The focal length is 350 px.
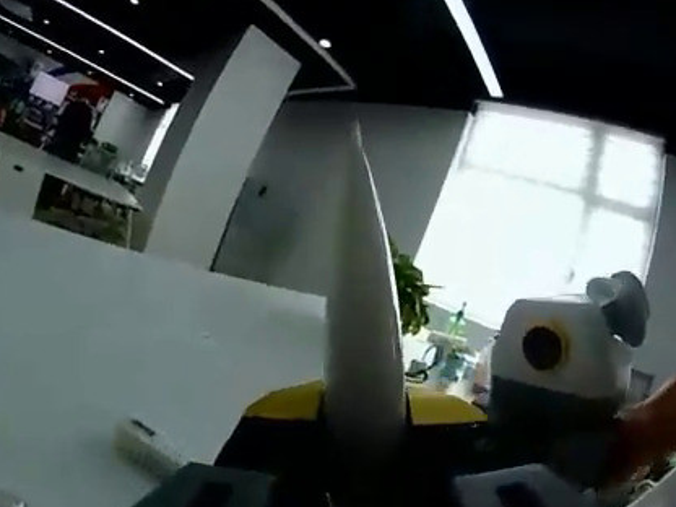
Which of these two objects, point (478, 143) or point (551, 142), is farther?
point (478, 143)

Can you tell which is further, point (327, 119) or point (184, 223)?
point (327, 119)

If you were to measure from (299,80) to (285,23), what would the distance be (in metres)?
1.124

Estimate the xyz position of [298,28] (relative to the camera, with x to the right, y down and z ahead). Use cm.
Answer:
(-39.2, -200.7, 259.3)

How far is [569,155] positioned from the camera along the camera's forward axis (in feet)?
7.099

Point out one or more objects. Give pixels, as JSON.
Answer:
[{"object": "tube", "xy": [364, 288]}]

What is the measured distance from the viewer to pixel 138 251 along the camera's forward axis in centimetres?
265.6

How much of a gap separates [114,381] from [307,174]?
3.323 m

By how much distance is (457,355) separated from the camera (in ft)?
3.623

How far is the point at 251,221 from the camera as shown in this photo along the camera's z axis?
12.518 feet

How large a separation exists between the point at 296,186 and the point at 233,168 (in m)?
0.787

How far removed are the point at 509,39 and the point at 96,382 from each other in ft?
9.193

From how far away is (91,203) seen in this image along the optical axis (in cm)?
338.3

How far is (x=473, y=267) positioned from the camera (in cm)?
244.6

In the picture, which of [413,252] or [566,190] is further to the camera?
[413,252]

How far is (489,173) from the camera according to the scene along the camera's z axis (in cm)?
252.7

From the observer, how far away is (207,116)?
8.722 feet

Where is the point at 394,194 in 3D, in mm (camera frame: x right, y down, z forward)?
(493, -520, 2962)
